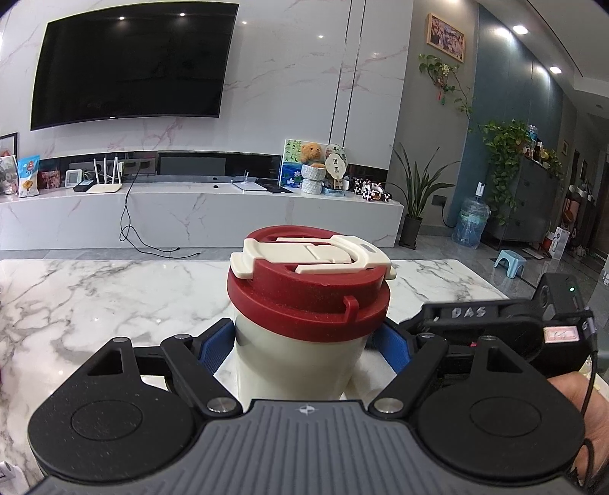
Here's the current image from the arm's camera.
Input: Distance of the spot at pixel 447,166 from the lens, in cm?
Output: 193.3 cm.
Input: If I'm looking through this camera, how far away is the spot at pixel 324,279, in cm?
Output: 10.3 cm.
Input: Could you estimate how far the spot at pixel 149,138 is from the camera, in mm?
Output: 1254 mm.
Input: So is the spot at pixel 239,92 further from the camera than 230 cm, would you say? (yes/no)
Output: No.
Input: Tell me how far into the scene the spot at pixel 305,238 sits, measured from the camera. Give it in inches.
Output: 5.3 in.
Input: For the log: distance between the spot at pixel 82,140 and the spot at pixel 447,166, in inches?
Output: 96.7 in.
